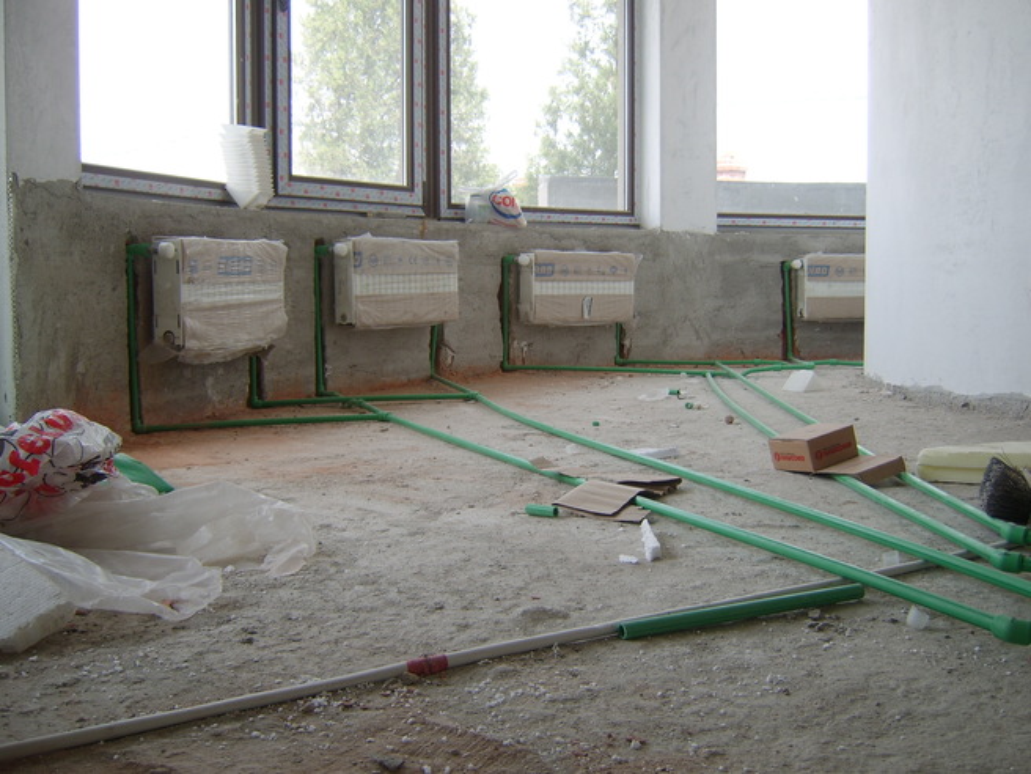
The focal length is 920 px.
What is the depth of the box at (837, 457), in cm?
193.2
